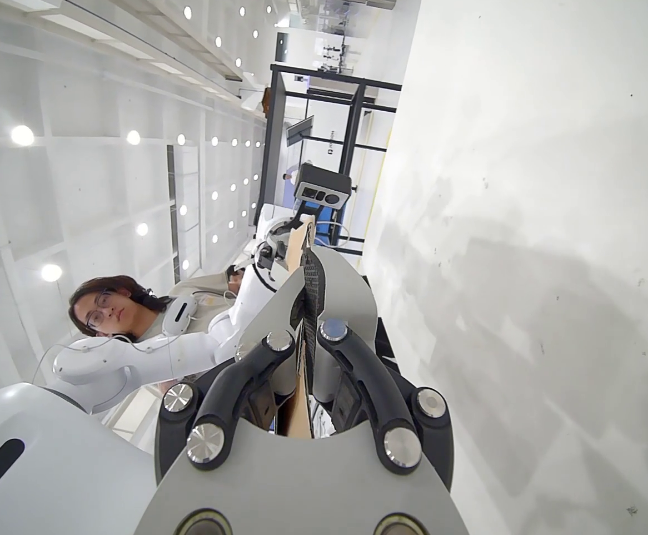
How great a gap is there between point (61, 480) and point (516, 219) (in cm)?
53.0

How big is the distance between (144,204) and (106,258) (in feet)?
3.255

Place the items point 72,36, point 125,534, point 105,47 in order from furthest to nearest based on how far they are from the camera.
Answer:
point 105,47 → point 72,36 → point 125,534

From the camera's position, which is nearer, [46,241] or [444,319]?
[444,319]

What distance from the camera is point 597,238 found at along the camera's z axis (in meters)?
0.127

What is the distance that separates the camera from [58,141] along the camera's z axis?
2.719m

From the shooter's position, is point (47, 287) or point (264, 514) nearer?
point (264, 514)

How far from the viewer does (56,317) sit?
9.855 ft

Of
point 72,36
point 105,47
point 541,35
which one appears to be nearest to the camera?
point 541,35

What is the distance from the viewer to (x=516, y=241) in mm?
185

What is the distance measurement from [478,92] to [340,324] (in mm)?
286

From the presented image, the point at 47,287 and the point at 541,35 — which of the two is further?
the point at 47,287

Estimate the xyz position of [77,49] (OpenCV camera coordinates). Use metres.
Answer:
(-2.872, -2.539, 2.676)

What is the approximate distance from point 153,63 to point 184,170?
169.0 centimetres

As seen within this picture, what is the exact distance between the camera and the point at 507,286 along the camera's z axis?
189 millimetres

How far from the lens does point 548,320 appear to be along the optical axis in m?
0.151

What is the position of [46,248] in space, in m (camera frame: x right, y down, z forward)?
(-3.194, -0.212, 2.800)

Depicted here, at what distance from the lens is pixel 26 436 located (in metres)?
0.283

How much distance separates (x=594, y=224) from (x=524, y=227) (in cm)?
4.9

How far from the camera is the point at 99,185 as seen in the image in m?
3.269

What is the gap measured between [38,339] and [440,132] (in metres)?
4.383

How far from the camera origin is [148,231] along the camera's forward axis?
413.3cm

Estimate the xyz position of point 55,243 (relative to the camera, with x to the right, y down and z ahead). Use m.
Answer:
(-3.166, -0.275, 2.884)
